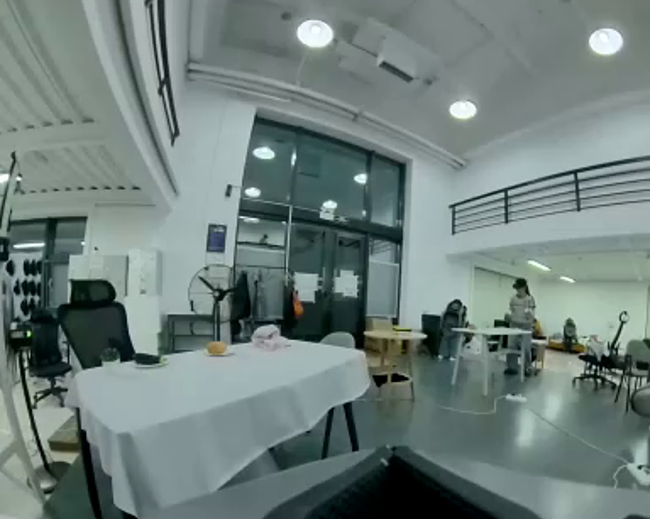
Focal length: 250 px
range the point at (444, 180) to the point at (456, 208) (metres) = 0.8
greater camera distance (the point at (165, 337), the point at (313, 284)) = point at (313, 284)
the point at (236, 430) / the point at (313, 284) distance (metres) = 4.3
farthest of the point at (236, 430) and the point at (444, 180) = point at (444, 180)
the point at (456, 208) range from camera (metres) = 5.9
